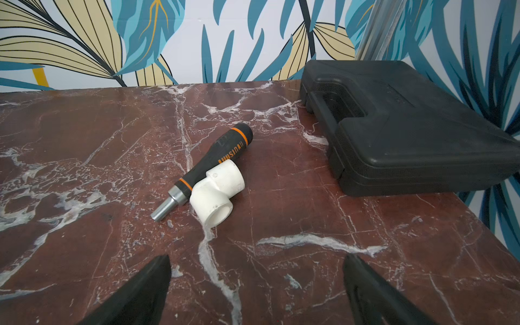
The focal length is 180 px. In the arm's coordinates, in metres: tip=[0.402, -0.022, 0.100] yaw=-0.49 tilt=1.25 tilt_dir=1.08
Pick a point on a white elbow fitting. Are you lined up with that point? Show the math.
White elbow fitting: pixel (223, 183)
Where the gripper would land if lowered straight down: (253, 300)
Gap right in the image ≈ -0.035 m
Gap up in the image ≈ 0.088 m
Image right, in the arm's axes = (cos(yaw), sin(yaw)) = (cos(-0.49), sin(-0.49)) = (0.882, -0.471)
Image up, in the arm's axes = (-sin(yaw), cos(yaw)) = (0.471, 0.882)
Move = gap right × image right + gap up × image up = -0.035 × (0.882, -0.471) + 0.088 × (0.471, 0.882) = (0.011, 0.094) m
New position = tip + move = (0.402, -0.022) + (0.011, 0.094) = (0.413, 0.072) m
Length of the move = √(0.011² + 0.094²) = 0.095 m
Lined up (within 0.02 m)? 0.095 ≥ 0.02, so no
